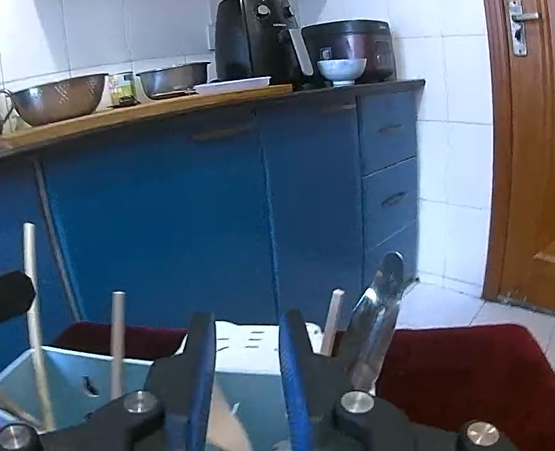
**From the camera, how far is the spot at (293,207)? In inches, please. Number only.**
39.6

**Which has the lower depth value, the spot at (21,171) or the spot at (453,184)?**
spot at (21,171)

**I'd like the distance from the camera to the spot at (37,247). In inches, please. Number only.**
22.8

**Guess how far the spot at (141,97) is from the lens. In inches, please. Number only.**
43.5

